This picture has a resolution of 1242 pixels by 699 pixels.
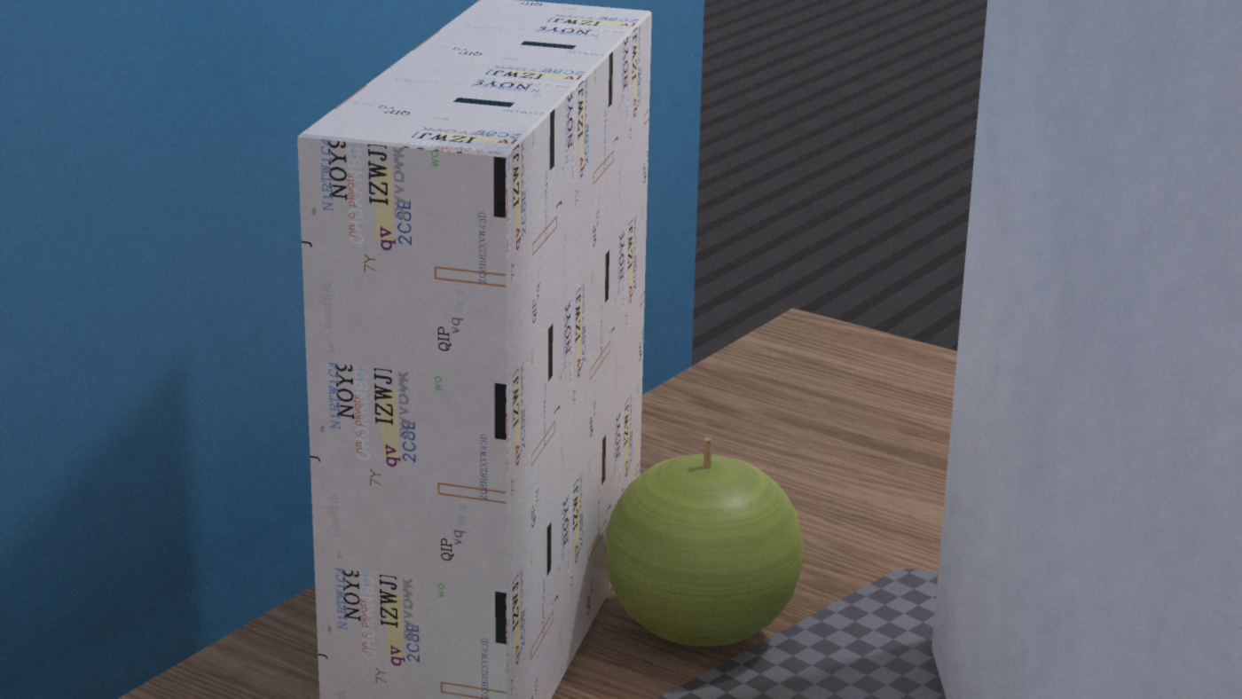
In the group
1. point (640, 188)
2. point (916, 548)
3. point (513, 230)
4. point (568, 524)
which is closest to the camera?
point (513, 230)

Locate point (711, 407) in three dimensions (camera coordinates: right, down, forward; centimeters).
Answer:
(3.8, 2.4, 91.7)

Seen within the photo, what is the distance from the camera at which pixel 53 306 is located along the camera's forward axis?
0.722m

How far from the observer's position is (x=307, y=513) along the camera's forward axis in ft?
2.818

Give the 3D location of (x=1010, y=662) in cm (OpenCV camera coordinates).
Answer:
(10.8, 8.7, 60.7)

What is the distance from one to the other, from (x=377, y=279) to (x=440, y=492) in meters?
0.066

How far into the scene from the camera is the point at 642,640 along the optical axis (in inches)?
29.13

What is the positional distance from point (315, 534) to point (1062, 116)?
24.7 cm

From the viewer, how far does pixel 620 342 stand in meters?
0.737

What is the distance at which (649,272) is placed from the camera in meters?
1.030

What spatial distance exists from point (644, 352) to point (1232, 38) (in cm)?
64.5

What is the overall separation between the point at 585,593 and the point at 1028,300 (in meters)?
0.210

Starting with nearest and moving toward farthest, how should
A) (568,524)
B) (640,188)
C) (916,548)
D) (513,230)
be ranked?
1. (513,230)
2. (568,524)
3. (640,188)
4. (916,548)

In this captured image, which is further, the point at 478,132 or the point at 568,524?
the point at 568,524

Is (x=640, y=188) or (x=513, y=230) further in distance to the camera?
(x=640, y=188)

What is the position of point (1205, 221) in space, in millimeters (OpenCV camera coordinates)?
(114, -25, 426)

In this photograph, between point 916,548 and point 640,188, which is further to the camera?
point 916,548

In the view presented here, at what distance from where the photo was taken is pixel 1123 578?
1.592 ft

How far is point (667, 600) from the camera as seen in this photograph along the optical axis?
70.4 cm

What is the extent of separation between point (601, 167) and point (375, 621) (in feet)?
0.515

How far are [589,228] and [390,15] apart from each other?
0.630ft

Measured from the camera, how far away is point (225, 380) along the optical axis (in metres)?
0.801

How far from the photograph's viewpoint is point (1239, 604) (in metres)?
0.402
